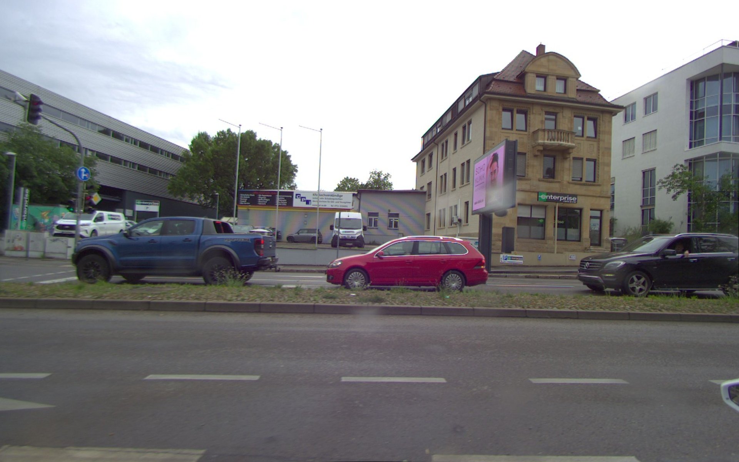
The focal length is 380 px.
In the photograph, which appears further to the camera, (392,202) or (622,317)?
(392,202)

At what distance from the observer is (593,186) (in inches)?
1128

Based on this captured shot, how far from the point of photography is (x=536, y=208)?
2819 cm

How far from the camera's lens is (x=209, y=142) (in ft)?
202

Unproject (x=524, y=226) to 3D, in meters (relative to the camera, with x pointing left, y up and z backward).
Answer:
(-11.26, 0.55, -27.99)

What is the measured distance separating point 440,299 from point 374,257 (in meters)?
2.86

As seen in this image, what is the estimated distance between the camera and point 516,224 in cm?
2764

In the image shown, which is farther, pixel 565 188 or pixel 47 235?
pixel 565 188

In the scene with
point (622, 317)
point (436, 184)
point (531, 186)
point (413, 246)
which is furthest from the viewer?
point (436, 184)

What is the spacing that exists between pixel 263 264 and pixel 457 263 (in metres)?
5.26

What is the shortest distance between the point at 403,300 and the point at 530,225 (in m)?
23.6

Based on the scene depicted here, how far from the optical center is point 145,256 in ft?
32.5

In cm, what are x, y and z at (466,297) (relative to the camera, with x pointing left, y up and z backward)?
(-196, -126, -786)

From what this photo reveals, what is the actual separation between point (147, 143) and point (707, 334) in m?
71.7

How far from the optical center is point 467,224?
29.9 metres

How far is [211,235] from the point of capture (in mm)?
9983

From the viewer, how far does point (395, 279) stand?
9.99m

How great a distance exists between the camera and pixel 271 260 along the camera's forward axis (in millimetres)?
11165

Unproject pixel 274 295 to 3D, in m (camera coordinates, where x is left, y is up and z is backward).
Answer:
(1.97, -1.18, -7.63)

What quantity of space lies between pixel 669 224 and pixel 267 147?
53755mm

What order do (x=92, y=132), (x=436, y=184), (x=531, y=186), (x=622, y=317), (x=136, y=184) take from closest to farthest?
1. (x=622, y=317)
2. (x=531, y=186)
3. (x=436, y=184)
4. (x=92, y=132)
5. (x=136, y=184)

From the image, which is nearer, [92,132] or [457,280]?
[457,280]

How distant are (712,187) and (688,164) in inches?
171
